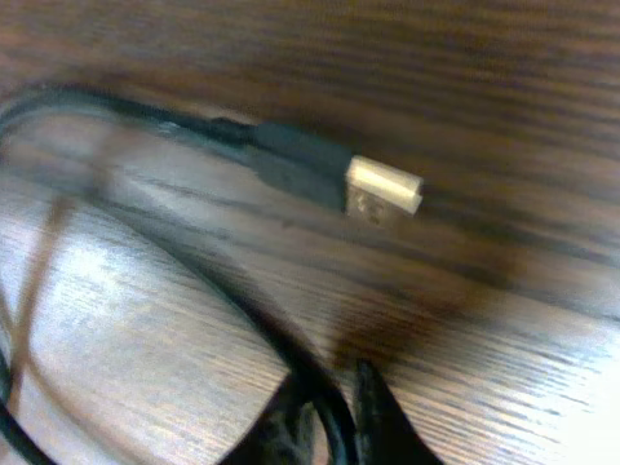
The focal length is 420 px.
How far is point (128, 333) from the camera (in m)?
0.126
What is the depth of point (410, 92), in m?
0.079
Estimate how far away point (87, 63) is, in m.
0.103
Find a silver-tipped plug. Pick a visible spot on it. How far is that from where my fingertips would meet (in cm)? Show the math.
Where the fingertips would meet: pixel (336, 384), depth ≈ 9.5 cm
Silver-tipped plug: pixel (382, 187), depth ≈ 8.3 cm
Forward = object depth - fingertip depth = 8.3 - 9.5 = -1.2 cm
Right of the fingertips ≈ 0.9 cm
Down from the fingertips ≈ -4.3 cm
Straight-line distance = √(forward² + right² + down²) = √((-1.2)² + 0.9² + (-4.3)²) = 4.6 cm
